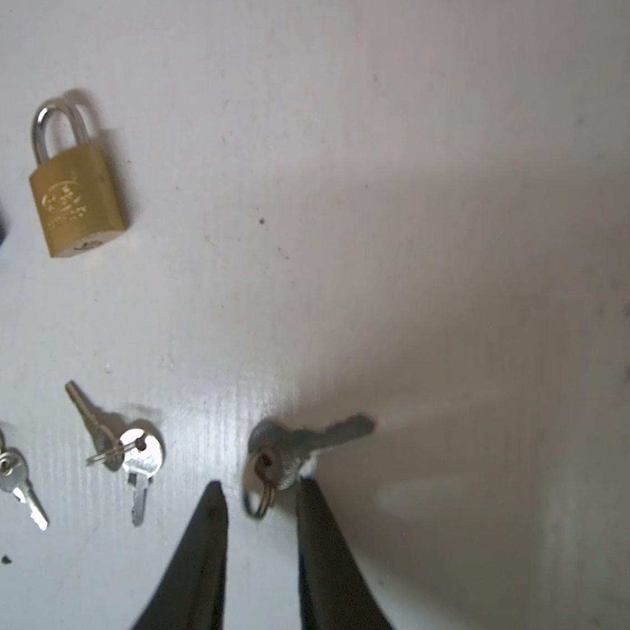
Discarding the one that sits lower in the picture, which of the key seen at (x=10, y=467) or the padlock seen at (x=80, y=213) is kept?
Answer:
The padlock.
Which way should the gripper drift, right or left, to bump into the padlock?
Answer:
Left.
